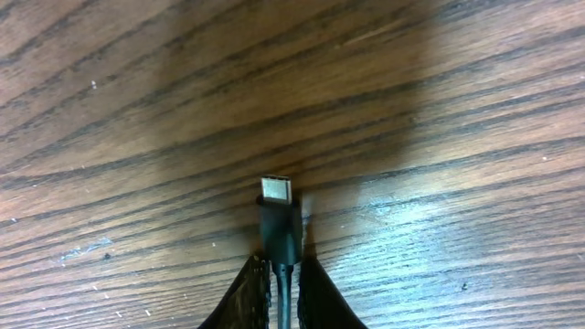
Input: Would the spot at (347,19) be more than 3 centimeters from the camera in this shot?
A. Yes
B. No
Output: A.
